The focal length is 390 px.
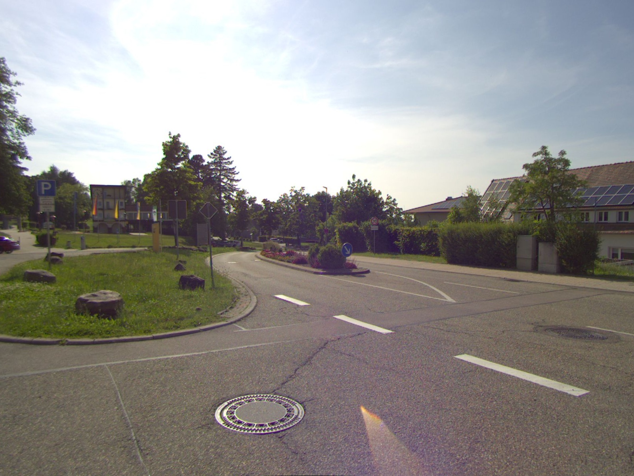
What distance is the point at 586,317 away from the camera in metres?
7.69

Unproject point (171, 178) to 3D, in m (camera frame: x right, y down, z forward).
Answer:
(-12.68, -4.97, 33.82)

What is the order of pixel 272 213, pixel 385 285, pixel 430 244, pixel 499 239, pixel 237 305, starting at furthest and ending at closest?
pixel 272 213 > pixel 430 244 > pixel 499 239 > pixel 385 285 > pixel 237 305

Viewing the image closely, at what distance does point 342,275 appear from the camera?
15.3 metres

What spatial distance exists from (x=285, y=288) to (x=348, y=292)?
1868 millimetres

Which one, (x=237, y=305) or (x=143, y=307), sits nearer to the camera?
(x=143, y=307)

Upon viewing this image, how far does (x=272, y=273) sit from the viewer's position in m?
15.5

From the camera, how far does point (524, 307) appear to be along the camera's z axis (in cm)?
868

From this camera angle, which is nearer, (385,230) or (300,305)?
(300,305)

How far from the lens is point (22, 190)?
131 ft

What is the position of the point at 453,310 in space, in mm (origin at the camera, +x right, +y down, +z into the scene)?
(2898, 1469, 8294)

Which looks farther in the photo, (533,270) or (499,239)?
(499,239)

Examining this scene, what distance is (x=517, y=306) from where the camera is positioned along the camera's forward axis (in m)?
8.80

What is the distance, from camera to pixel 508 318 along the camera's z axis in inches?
296

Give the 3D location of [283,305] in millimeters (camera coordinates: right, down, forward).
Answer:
(-771, 1460, 8814)

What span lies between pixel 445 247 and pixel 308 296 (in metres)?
14.4

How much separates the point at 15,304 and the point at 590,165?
48431 millimetres

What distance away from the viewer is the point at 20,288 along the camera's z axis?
789cm

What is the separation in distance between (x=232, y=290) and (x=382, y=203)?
129 feet

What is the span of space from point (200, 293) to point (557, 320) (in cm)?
748

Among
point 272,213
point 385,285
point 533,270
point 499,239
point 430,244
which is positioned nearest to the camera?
point 385,285

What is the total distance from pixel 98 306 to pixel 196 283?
3525 millimetres

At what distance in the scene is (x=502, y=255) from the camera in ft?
60.1
